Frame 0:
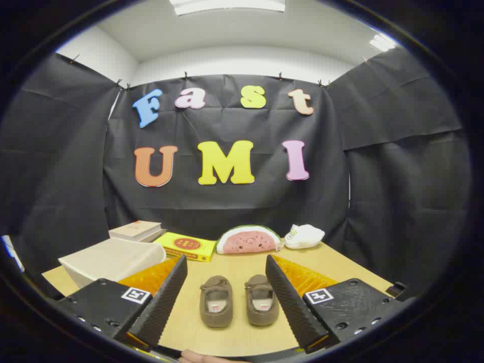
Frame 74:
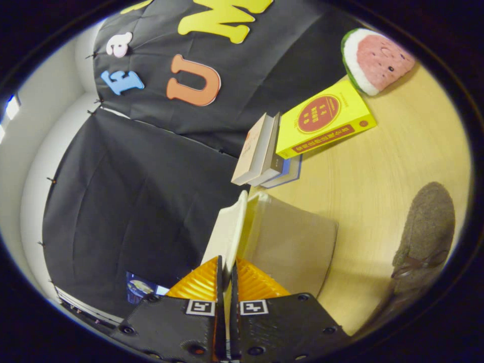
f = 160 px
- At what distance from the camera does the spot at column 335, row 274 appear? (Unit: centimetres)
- Approximately 18.2 centimeters.
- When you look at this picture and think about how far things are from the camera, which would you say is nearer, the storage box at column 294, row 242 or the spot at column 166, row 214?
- The storage box at column 294, row 242.
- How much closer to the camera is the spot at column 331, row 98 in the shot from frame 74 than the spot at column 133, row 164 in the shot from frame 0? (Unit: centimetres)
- 67.7 centimeters.
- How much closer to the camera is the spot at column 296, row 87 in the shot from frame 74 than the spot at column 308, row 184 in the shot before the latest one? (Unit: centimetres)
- 52.5 centimeters.
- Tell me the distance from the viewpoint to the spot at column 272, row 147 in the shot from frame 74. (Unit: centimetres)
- Approximately 49.0 centimeters.
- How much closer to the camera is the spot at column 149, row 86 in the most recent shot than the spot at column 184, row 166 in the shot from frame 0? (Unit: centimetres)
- 34.2 centimeters.
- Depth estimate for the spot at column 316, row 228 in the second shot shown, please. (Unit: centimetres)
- Approximately 19.4 centimeters.
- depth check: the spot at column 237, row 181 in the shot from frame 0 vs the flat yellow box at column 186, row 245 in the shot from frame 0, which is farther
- The spot at column 237, row 181 in the shot from frame 0.
